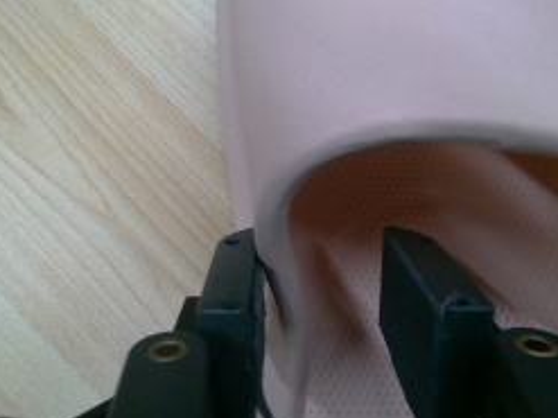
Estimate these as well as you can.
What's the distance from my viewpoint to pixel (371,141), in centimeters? 6.0 centimeters
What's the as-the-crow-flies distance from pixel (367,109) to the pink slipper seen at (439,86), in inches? 0.6 inches
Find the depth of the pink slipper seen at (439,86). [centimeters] 6.9 centimeters
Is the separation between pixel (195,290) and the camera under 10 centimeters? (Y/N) N
